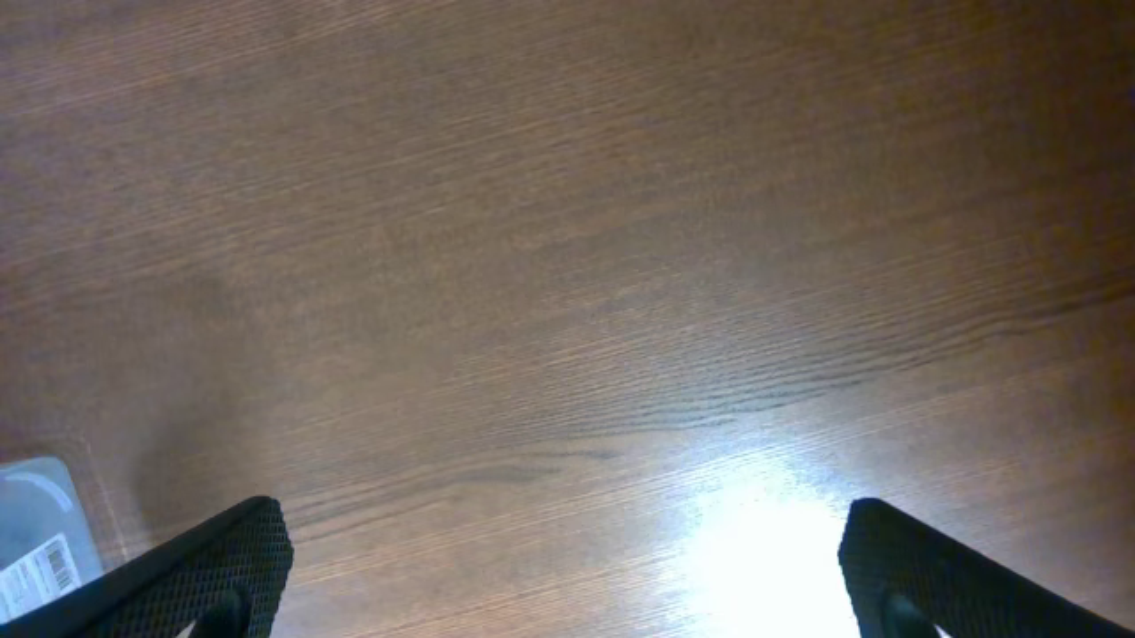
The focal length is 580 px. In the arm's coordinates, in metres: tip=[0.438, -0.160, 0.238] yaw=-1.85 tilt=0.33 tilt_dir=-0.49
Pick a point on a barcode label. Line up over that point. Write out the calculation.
Barcode label: at (41, 576)
Where the gripper would land: (534, 331)
Gap right in the picture ≈ -0.257 m
Gap up in the picture ≈ -0.124 m
Picture right, in the arm's axes = (cos(yaw), sin(yaw)) = (cos(-1.85), sin(-1.85)) = (-0.276, -0.961)
Picture up, in the arm's axes = (-sin(yaw), cos(yaw)) = (0.961, -0.276)
Move = gap right × picture right + gap up × picture up = -0.257 × (-0.276, -0.961) + (-0.124) × (0.961, -0.276) = (-0.048, 0.281) m
Goal = tip + move = (0.438, -0.160) + (-0.048, 0.281) = (0.390, 0.121) m
Length of the move = √((-0.048)² + 0.281²) = 0.285 m
Lined up already (within 0.02 m)? 0.285 ≥ 0.02, so no
